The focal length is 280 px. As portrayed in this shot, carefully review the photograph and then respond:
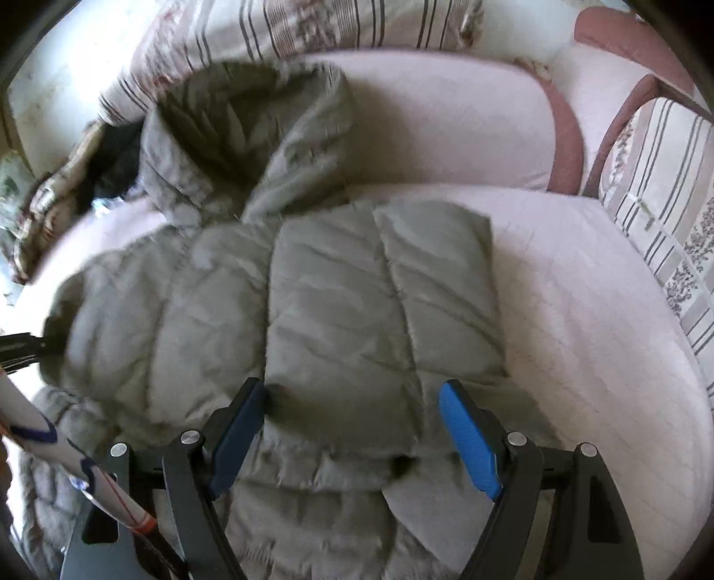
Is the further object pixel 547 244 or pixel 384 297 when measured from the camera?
pixel 547 244

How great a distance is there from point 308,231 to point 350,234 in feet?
0.093

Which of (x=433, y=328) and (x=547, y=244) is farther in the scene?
(x=547, y=244)

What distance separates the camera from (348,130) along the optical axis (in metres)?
0.261

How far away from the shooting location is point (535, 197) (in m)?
0.345

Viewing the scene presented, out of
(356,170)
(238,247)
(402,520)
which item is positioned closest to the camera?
(402,520)

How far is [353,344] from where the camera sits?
12.9 centimetres

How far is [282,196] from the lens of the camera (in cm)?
25.5

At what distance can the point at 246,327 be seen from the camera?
13.7 centimetres

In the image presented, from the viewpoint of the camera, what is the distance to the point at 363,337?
0.430ft

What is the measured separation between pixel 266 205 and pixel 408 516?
285 millimetres

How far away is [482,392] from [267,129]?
14.43 inches

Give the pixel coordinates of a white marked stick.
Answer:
[67, 455]

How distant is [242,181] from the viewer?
12.09 inches

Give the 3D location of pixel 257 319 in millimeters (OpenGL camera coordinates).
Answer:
(-51, -7, -139)

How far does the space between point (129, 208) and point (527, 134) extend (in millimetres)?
740

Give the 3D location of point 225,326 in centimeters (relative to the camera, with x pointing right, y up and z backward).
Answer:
(-6.9, -1.1, -13.6)

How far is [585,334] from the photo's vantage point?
192 mm
